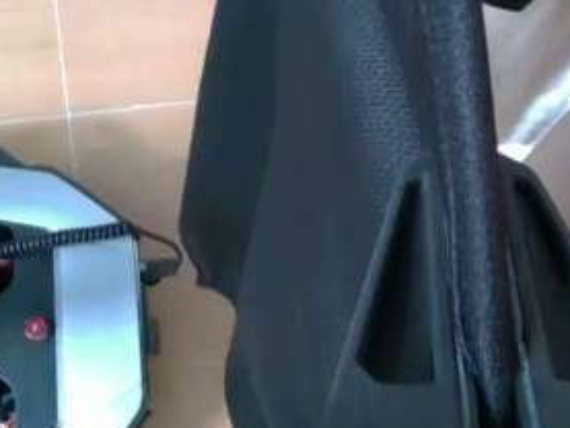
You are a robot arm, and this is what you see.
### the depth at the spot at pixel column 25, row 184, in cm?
about 95.5 cm

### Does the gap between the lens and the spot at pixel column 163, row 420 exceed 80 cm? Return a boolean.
true

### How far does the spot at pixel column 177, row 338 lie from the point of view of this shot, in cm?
about 116.2 cm

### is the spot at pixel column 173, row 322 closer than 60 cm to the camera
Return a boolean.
false

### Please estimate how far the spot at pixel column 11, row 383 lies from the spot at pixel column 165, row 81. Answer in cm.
about 61.8 cm

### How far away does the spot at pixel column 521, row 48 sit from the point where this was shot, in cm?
about 107.0 cm

